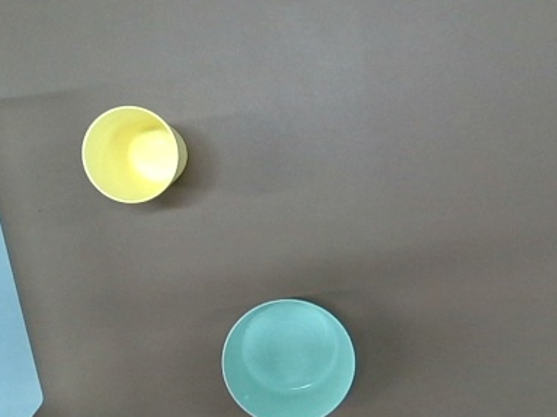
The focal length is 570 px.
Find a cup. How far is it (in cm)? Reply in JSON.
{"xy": [134, 154], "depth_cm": 52.1}
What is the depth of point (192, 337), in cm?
55.4
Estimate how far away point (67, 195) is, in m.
0.535
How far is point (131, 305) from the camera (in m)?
0.549
